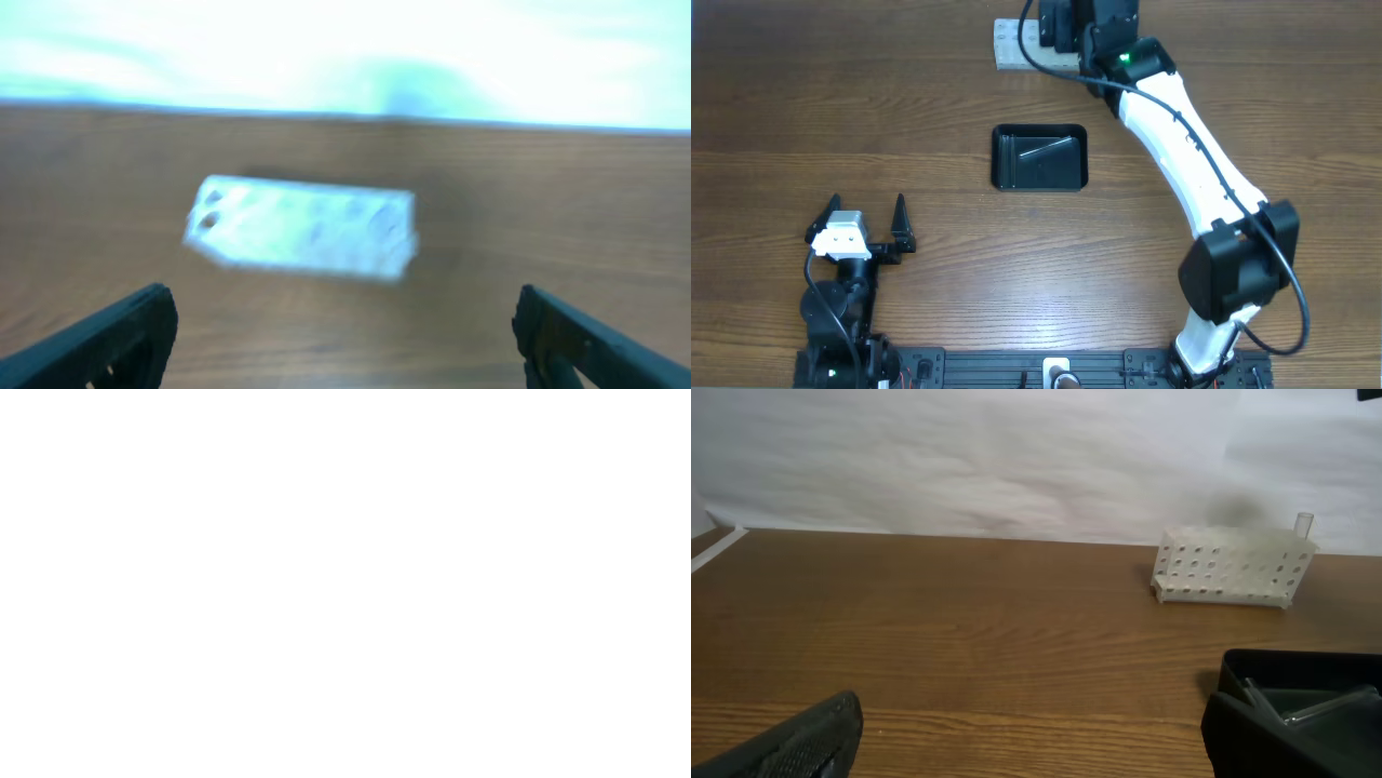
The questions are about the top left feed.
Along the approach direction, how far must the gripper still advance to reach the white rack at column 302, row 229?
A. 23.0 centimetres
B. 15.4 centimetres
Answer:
B
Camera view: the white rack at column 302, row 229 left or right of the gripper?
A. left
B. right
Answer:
A
